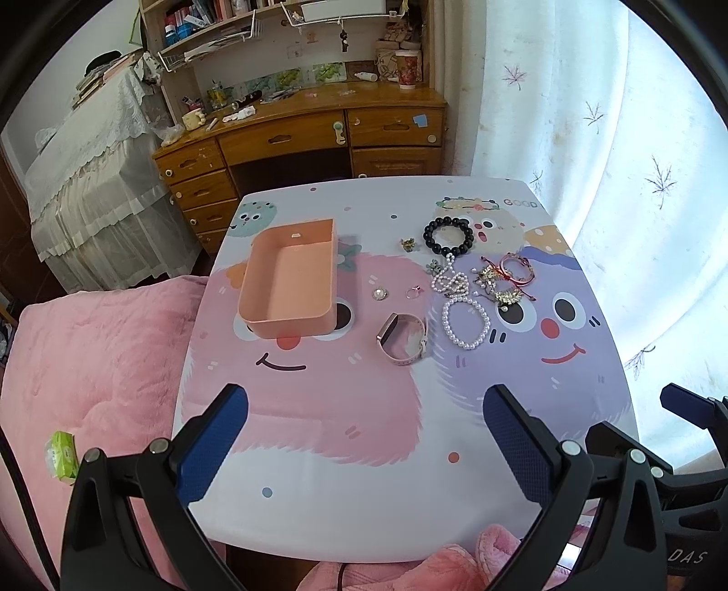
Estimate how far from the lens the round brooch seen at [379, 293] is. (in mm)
Roughly 390 mm.
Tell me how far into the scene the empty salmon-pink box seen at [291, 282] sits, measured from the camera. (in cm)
That's 41.6 cm.
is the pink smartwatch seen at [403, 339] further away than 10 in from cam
yep
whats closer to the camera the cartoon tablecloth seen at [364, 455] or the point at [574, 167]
The cartoon tablecloth seen at [364, 455], I think.
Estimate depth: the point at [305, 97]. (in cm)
It's 85.9 cm away.
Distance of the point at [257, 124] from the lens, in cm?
About 78.6 cm.
